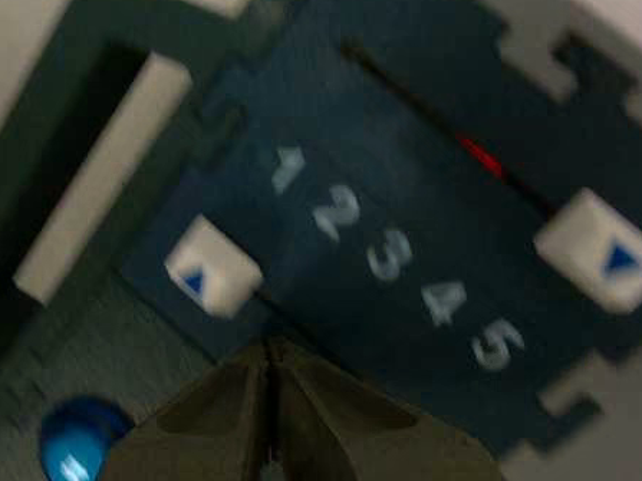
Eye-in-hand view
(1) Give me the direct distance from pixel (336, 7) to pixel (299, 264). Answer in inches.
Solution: 2.2 inches.
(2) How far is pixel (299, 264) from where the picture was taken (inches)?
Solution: 5.6 inches.
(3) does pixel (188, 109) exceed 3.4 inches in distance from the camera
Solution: Yep.
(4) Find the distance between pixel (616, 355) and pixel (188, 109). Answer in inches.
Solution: 4.2 inches.
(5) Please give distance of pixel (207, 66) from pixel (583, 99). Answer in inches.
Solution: 3.0 inches.
